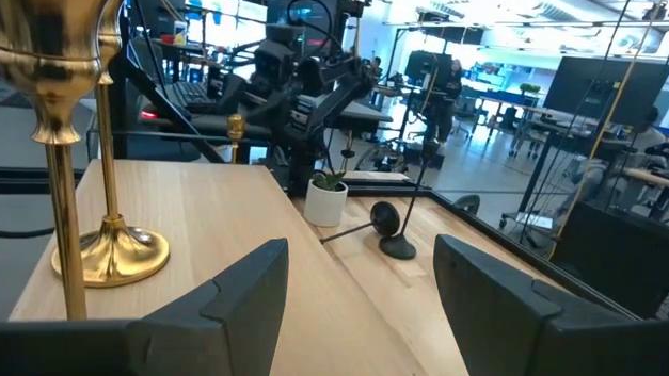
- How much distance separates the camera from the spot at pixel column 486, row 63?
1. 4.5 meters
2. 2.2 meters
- 1. 4.5 meters
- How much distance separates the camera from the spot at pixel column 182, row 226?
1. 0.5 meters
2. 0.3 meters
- 2. 0.3 meters
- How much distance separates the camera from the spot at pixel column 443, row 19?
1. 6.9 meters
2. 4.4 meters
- 2. 4.4 meters
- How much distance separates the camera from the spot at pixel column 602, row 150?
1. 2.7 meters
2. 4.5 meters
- 1. 2.7 meters
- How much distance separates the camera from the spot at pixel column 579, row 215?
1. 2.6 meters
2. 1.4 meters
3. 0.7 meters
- 1. 2.6 meters
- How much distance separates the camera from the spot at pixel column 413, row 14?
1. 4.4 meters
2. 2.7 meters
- 1. 4.4 meters
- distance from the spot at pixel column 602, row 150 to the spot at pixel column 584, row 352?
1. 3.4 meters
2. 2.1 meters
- 1. 3.4 meters
